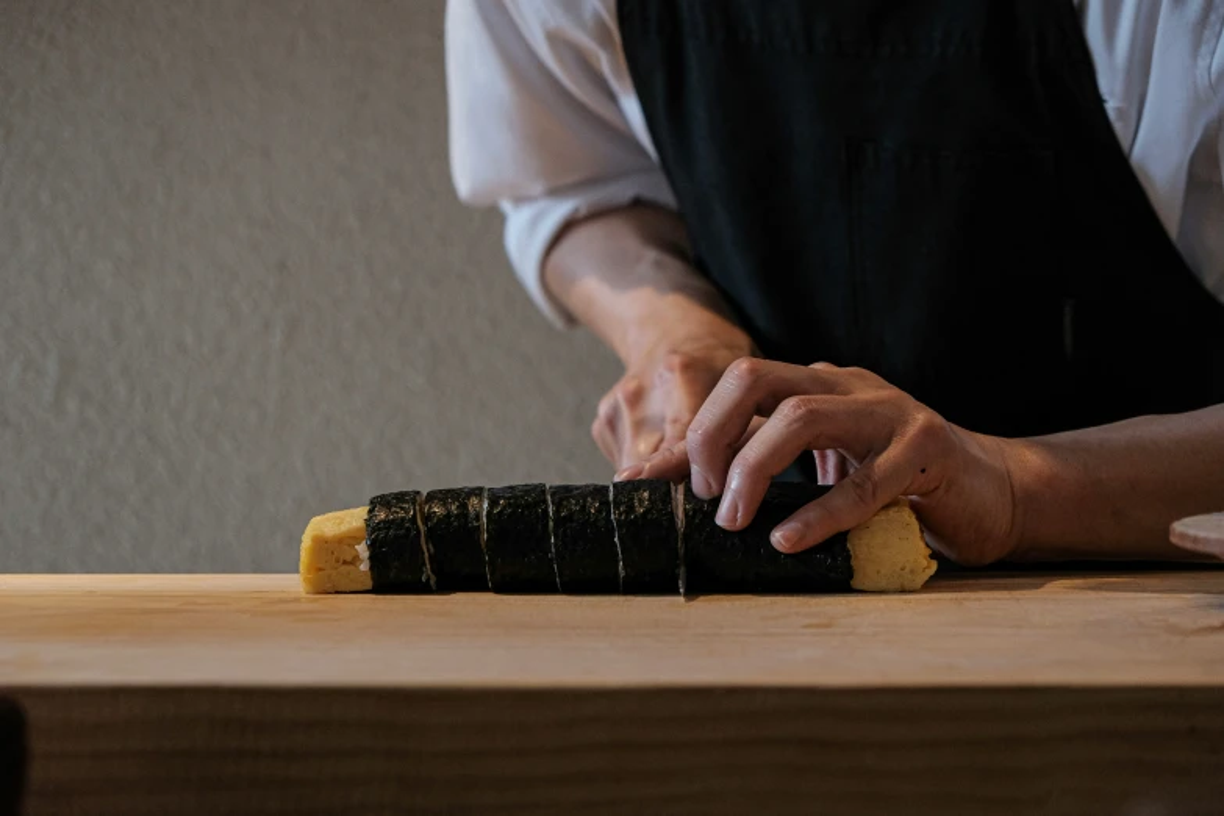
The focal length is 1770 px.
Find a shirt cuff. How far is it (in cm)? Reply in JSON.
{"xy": [561, 211], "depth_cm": 111.4}
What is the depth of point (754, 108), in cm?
101.9
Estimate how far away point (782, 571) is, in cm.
80.0
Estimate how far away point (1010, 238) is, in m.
0.971
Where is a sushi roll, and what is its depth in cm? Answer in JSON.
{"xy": [757, 551], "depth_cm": 80.0}
